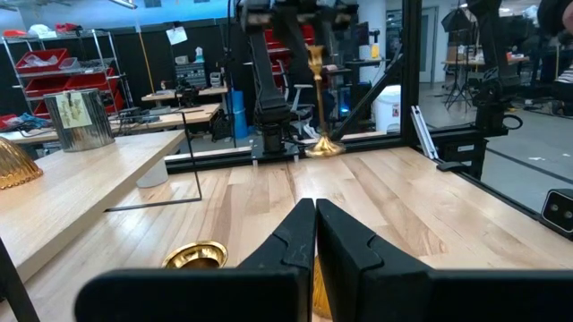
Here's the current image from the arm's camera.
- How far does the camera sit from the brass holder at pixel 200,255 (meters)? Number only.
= 0.357
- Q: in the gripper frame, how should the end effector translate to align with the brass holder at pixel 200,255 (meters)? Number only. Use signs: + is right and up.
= (-0.120, -0.173)
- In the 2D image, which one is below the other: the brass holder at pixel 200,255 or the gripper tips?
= the brass holder at pixel 200,255
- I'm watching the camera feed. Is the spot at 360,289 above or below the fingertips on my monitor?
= below
